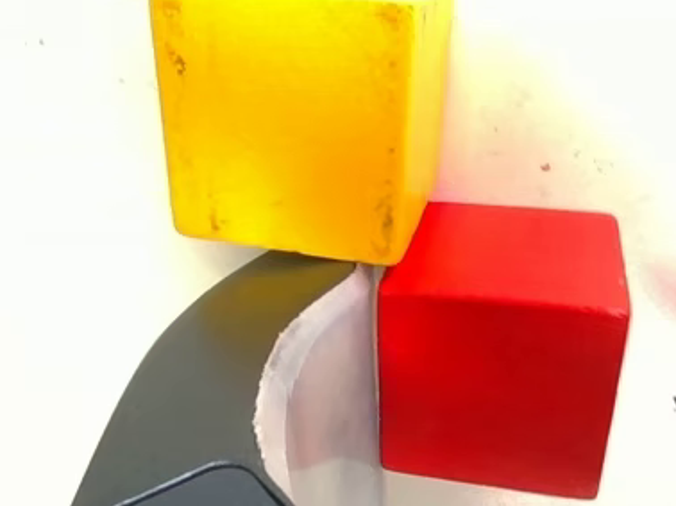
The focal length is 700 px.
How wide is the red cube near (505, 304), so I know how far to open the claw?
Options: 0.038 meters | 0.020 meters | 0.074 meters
0.038 meters
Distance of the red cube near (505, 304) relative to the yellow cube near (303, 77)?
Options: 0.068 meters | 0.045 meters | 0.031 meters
0.045 meters
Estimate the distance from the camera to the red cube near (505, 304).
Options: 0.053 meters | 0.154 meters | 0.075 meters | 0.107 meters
0.107 meters
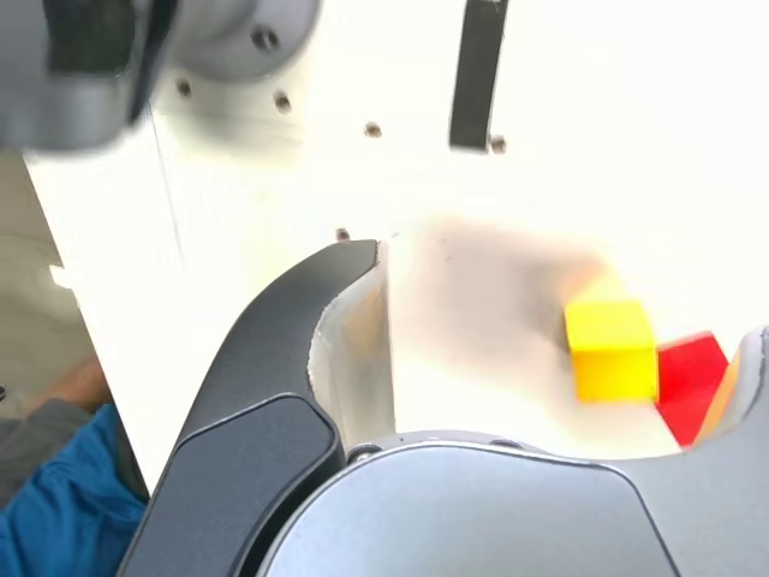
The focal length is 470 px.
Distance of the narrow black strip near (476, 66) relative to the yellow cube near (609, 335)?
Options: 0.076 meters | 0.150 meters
0.150 meters
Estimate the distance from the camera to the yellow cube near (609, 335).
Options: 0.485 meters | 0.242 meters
0.242 meters
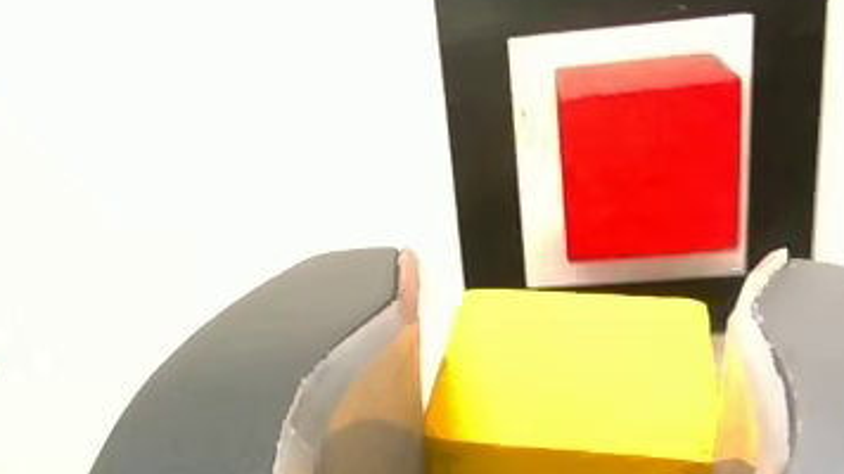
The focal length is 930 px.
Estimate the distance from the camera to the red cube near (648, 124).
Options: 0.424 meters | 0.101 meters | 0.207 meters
0.207 meters
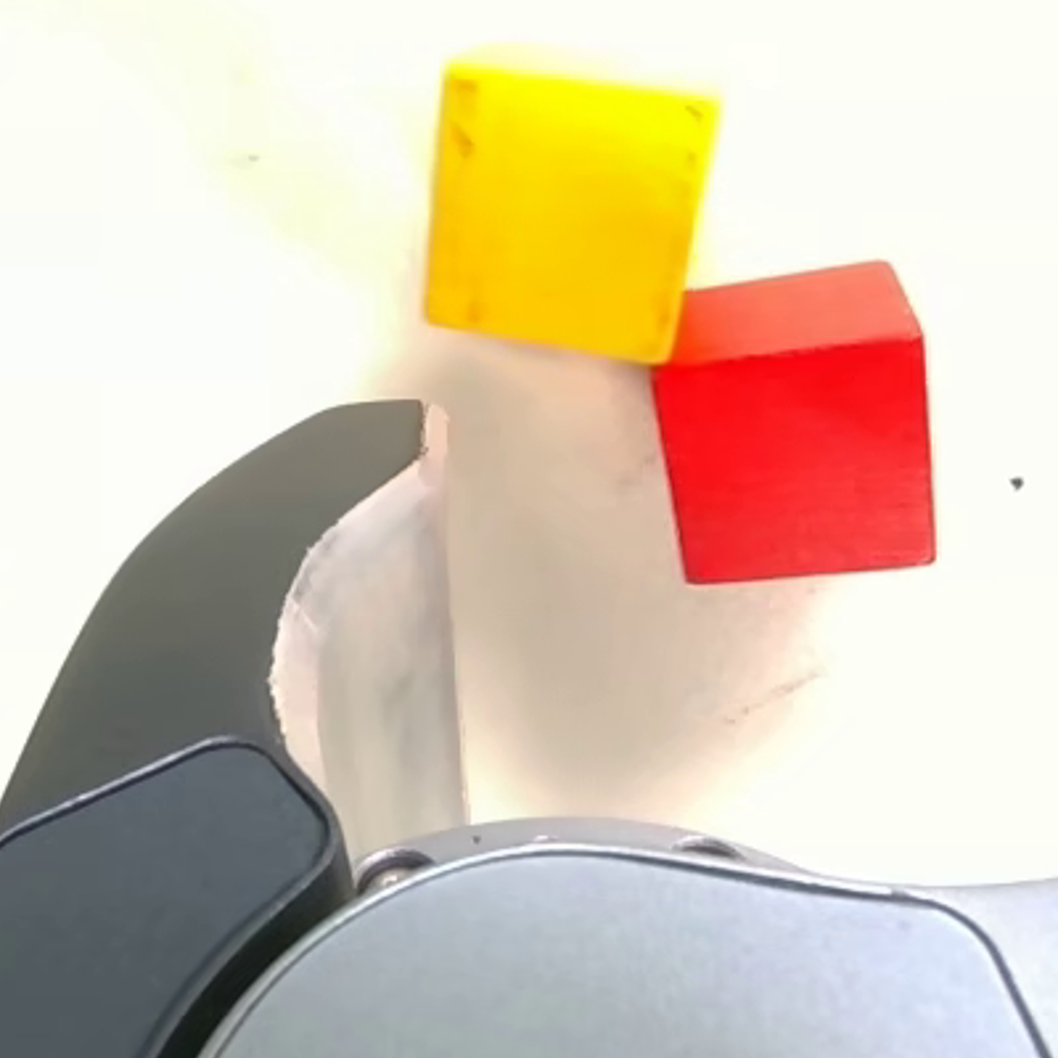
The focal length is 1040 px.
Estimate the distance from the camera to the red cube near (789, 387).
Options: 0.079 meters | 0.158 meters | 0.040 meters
0.158 meters
